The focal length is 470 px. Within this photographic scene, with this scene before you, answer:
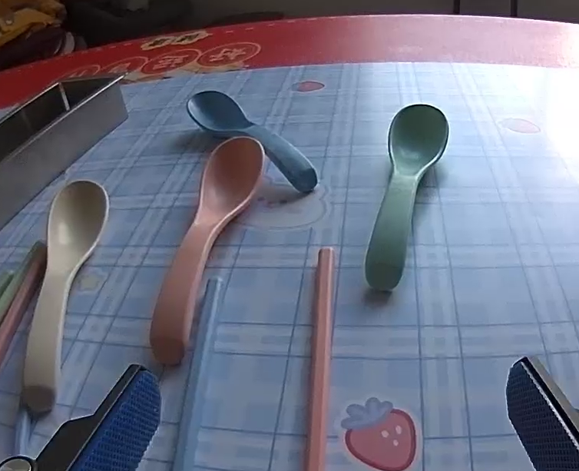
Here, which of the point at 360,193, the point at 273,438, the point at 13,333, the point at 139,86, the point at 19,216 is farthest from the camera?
the point at 139,86

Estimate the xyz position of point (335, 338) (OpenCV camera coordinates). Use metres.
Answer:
(0.018, 0.041, 0.186)

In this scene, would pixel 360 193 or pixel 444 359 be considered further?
pixel 360 193

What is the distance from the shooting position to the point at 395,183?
9.11 inches

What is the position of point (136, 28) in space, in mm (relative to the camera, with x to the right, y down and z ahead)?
(-389, -513, 1064)

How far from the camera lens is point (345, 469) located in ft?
0.466

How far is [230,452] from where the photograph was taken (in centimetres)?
15.3

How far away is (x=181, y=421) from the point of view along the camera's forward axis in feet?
0.524

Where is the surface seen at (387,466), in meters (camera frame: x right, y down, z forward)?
(0.031, 0.076, 0.141)

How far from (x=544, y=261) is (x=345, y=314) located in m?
0.099

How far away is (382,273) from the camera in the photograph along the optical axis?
20.0 centimetres

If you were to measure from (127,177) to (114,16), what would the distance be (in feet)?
3.028

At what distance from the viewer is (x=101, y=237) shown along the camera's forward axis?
0.263 meters

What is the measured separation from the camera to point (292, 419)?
0.161m

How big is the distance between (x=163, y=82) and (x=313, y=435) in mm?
408

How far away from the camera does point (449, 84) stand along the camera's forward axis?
0.373 m

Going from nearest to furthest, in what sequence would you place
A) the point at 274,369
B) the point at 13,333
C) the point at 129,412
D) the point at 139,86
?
the point at 129,412, the point at 274,369, the point at 13,333, the point at 139,86

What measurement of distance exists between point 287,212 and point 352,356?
0.332 ft

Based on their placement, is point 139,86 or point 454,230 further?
point 139,86

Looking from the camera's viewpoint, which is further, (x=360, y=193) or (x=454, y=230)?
(x=360, y=193)

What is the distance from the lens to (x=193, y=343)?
194 millimetres

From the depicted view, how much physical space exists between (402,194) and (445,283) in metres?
0.048

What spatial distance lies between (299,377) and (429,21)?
1.689ft
